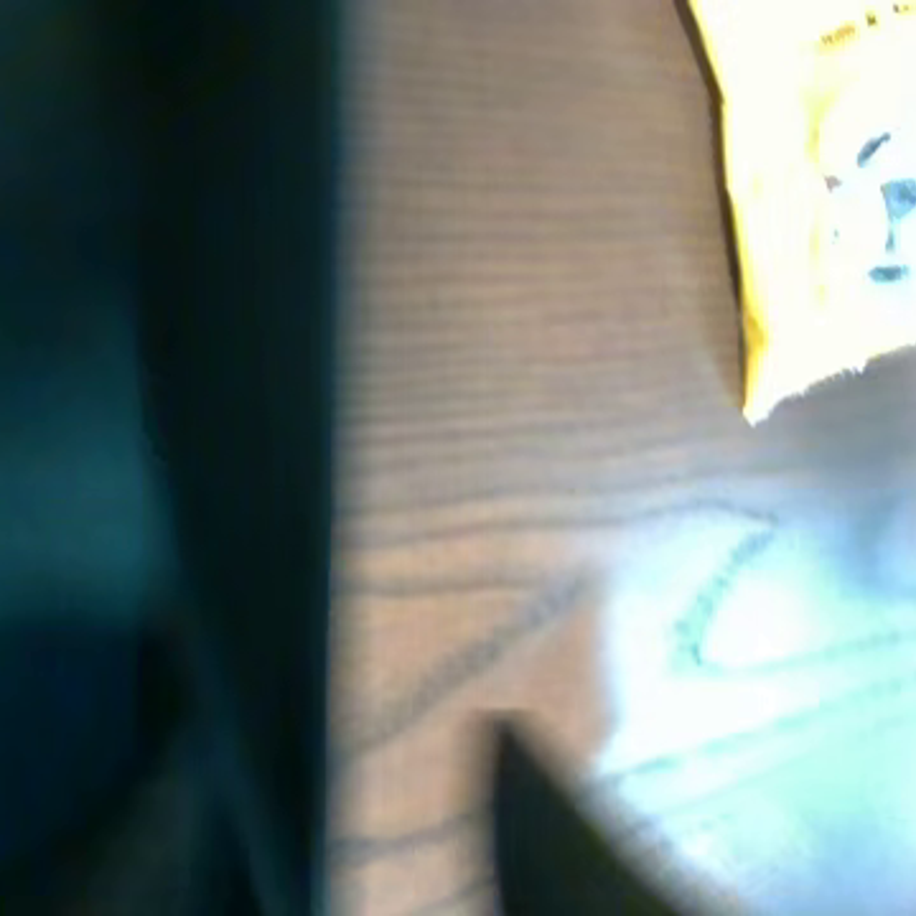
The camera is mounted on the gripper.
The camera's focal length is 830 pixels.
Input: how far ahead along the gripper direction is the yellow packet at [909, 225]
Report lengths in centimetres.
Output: about 16.0 centimetres
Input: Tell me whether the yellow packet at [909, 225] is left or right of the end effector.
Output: right
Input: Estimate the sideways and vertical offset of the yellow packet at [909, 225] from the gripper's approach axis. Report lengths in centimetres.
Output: 15.7 centimetres right, then 3.1 centimetres up
